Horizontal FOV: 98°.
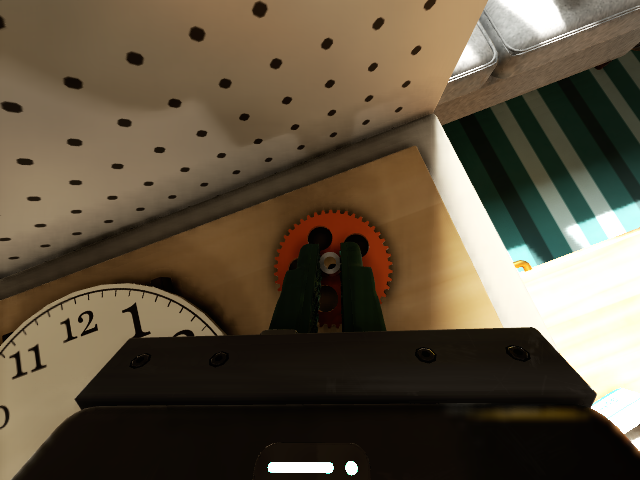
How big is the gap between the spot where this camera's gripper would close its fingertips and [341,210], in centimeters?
5.0

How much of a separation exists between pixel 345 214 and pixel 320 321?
69 millimetres

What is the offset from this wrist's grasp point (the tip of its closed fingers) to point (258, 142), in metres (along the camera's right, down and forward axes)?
(-0.045, -0.073, 0.015)

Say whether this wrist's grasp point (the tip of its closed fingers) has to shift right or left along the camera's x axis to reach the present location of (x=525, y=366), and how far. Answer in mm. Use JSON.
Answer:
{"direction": "right", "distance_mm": 39}

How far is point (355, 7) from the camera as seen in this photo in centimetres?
11.6

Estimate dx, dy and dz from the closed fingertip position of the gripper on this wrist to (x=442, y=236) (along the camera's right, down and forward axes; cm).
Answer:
(7.7, -1.3, 2.8)

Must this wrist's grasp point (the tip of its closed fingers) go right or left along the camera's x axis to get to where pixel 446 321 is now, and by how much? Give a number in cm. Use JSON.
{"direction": "right", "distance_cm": 7.5}

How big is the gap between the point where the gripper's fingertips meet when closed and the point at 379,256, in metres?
0.033

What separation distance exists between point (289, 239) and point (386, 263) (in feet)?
0.207

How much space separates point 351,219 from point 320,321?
0.218ft

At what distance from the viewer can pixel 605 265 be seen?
0.546 m

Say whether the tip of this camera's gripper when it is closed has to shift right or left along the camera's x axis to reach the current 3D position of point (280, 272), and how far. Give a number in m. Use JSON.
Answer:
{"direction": "left", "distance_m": 0.031}

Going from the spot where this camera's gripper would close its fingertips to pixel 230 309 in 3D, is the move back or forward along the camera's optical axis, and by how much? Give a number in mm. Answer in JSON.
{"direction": "forward", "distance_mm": 31}

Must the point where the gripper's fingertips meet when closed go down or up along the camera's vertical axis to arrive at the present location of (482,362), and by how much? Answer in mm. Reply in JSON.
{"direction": "down", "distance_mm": 17}

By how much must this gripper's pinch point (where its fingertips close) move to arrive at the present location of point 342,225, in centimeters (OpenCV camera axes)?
(0.8, -2.0, 1.6)

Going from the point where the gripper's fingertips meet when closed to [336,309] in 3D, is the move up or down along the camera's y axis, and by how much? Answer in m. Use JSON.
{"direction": "down", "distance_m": 0.032}

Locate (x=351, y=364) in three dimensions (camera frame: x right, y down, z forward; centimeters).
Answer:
(0.7, 2.9, 6.5)

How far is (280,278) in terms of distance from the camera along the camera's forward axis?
0.581 ft

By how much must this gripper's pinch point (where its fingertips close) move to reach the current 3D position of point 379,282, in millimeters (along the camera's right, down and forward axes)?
(30, 16, 8)

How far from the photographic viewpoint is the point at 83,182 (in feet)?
0.513
